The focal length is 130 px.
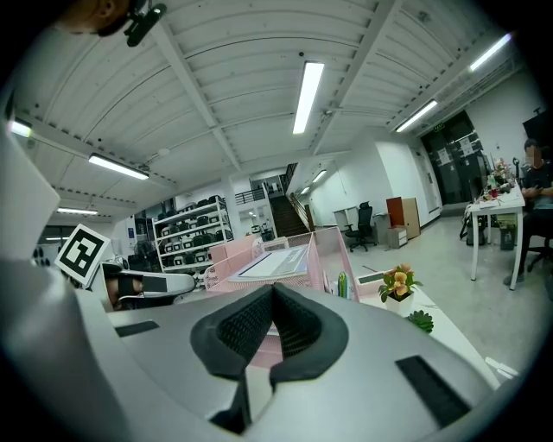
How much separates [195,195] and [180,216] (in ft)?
6.76

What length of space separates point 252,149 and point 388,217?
11.305ft

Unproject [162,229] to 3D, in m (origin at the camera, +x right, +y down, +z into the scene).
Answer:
(-3.151, 0.286, 2.946)

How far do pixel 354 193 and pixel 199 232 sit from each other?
4.50 metres

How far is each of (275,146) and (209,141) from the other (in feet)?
4.78

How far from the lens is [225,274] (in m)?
0.33

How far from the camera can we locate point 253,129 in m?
2.12

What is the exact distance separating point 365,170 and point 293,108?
7.935ft

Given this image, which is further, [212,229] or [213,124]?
[212,229]

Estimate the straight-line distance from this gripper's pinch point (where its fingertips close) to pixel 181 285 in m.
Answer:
0.14

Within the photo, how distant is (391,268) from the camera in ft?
5.03

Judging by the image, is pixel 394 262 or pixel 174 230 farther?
pixel 174 230

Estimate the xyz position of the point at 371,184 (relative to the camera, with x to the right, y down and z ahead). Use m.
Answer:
(2.443, -0.888, 2.858)

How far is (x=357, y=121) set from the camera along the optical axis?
2217mm

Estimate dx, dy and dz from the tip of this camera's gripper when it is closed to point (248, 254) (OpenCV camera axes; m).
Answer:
(-0.089, 0.072, 0.339)

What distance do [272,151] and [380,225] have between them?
3.10 metres

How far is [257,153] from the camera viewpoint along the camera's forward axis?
2957mm

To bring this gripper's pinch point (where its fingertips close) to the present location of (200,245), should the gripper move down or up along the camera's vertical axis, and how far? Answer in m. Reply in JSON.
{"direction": "down", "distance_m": 0.559}

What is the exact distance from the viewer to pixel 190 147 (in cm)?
202.6

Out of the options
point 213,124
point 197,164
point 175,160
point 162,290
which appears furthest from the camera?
point 197,164

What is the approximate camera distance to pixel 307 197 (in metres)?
5.27

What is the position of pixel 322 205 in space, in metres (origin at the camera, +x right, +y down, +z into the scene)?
(2.079, -0.577, 5.572)

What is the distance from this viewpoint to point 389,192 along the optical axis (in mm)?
2380

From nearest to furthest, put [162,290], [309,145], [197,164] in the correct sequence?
[162,290] → [197,164] → [309,145]

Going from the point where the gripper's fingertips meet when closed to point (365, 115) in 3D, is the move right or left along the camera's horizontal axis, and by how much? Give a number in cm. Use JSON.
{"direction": "right", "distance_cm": 189.8}

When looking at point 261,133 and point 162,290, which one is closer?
point 162,290

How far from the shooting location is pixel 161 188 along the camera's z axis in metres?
2.96
